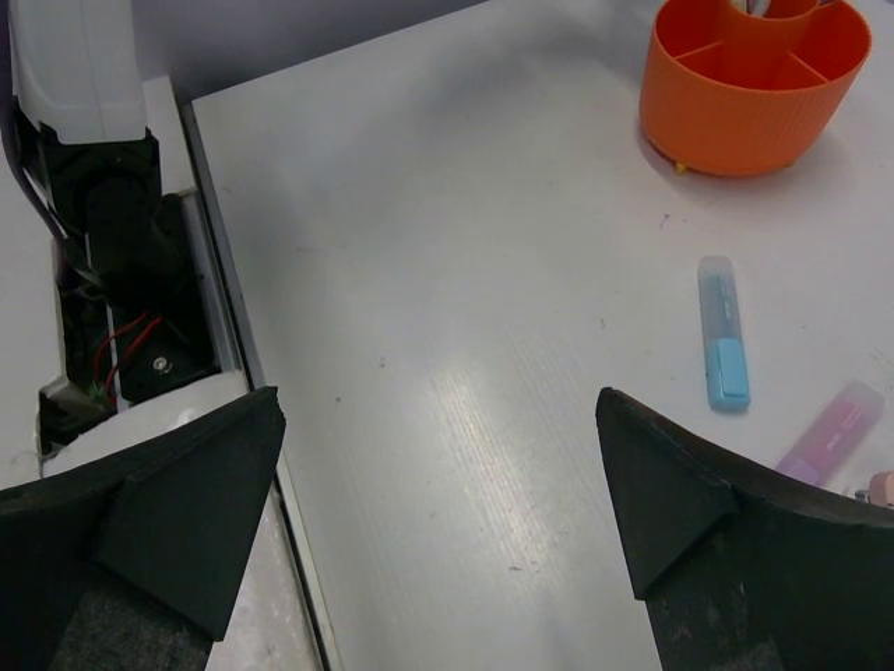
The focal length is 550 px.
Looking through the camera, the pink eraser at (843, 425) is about 13.1 inches away.
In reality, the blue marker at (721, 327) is 0.9 inches wide.
